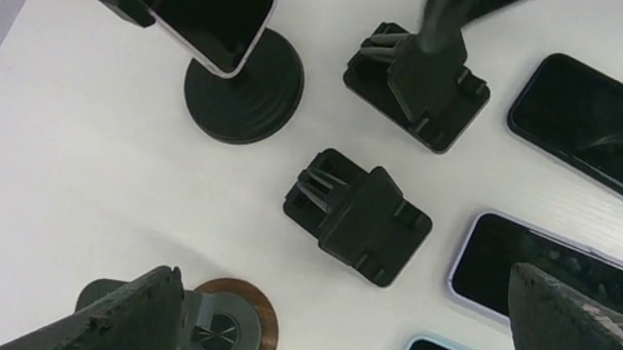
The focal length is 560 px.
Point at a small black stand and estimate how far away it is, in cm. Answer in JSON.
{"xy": [347, 205], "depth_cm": 37.2}
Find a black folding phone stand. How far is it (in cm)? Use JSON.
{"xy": [240, 106], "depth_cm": 49.4}
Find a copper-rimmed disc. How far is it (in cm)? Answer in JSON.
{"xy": [267, 319], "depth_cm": 46.1}
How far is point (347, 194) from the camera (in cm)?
38.1
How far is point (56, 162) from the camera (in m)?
0.541
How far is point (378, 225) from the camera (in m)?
0.422
